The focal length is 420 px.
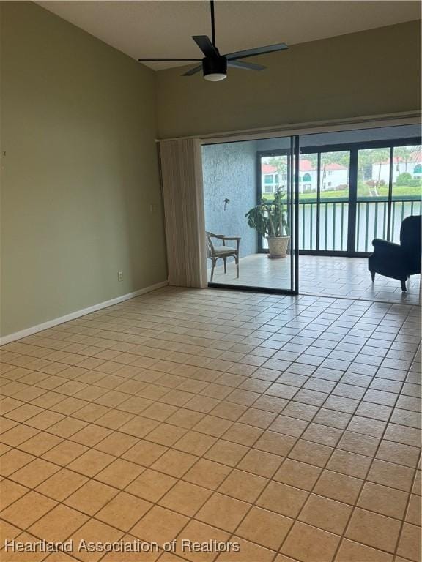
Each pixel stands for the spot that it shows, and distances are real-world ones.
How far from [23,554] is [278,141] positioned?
4.98 meters

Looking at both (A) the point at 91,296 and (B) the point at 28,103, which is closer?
(B) the point at 28,103

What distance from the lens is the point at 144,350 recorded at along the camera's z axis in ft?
11.9

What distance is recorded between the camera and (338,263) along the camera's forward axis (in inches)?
300

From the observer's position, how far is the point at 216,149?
6.05 m

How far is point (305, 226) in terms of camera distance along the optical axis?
870 centimetres

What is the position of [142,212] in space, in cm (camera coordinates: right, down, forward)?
(-91, -91, 560)

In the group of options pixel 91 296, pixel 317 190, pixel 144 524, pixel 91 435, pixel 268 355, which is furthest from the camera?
pixel 317 190

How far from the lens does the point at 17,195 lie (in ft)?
12.8

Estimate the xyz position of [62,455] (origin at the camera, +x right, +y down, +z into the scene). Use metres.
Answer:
(-0.78, 0.92, 2.20)

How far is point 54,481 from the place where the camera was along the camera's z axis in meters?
2.01

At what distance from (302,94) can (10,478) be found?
4619 mm

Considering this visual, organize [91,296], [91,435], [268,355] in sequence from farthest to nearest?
[91,296], [268,355], [91,435]

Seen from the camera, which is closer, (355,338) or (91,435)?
(91,435)

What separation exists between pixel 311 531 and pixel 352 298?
376cm

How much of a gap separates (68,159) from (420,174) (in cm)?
606

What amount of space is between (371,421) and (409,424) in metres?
0.21

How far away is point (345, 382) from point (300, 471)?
3.41 ft

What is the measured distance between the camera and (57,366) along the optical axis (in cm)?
334

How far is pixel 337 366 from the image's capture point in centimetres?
315

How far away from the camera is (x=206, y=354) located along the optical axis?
11.4ft

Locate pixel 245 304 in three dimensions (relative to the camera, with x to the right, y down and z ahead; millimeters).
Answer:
(418, 277, 5051)

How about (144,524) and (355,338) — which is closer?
(144,524)
